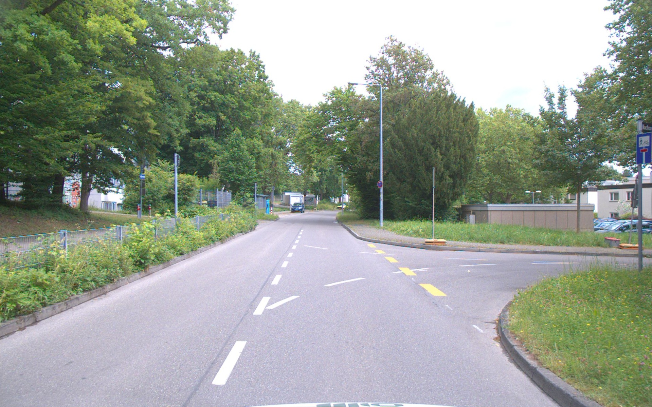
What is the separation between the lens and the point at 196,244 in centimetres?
1647

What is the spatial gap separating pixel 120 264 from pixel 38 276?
2.31 meters

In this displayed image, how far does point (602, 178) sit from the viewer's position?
27.1m

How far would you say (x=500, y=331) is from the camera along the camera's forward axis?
6.83 meters

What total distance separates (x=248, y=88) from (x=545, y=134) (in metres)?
48.1

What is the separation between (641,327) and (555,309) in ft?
3.98

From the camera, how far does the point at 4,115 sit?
1854cm

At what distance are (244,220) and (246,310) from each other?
1958 cm

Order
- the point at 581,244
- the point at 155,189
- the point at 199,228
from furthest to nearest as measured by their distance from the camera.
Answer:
the point at 155,189
the point at 581,244
the point at 199,228

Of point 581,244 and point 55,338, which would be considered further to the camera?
point 581,244

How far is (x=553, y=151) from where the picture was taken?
2610 cm

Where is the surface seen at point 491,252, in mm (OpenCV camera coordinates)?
(6124, 1889, 20927)

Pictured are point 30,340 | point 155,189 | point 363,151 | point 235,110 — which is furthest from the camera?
point 235,110

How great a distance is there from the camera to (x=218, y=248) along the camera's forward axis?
18943 mm

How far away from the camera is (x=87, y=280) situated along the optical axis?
340 inches

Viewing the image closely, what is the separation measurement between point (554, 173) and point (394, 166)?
1229cm

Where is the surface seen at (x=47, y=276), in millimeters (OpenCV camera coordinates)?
(-3908, 1003, 7559)

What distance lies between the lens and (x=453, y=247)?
70.7 feet

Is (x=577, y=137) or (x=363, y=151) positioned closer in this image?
(x=577, y=137)

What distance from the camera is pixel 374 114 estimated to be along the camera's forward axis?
40668mm

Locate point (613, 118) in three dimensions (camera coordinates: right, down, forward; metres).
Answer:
(12.71, -3.49, 24.71)

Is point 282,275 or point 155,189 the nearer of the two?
point 282,275

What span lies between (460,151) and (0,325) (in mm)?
30520
